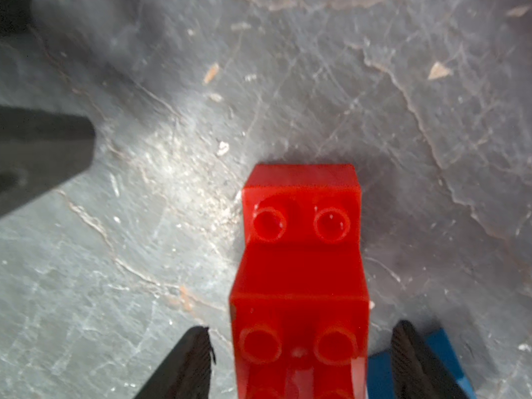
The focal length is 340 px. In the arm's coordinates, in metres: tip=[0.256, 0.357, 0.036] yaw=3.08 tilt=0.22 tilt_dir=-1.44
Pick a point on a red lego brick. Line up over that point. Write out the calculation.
Red lego brick: at (299, 291)
Going straight down, the gripper lands at: (298, 354)
Error right in the image ≈ 0.001 m
Error up in the image ≈ 0.023 m
Image right, in the arm's axes = (cos(yaw), sin(yaw)) = (cos(3.08), sin(3.08)) = (-0.998, 0.062)
Image up, in the arm's axes = (-sin(yaw), cos(yaw)) = (-0.062, -0.998)
Move = error right · image right + error up · image up = 0.001 · (-0.998, 0.062) + 0.023 · (-0.062, -0.998) = (-0.002, -0.023) m
Goal = tip + move = (0.256, 0.357) + (-0.002, -0.023) = (0.254, 0.334) m
Length of the move = √((-0.002)² + (-0.023)²) = 0.023 m
Lined up to begin with (within 0.02 m)? 0.023 ≥ 0.02, so no
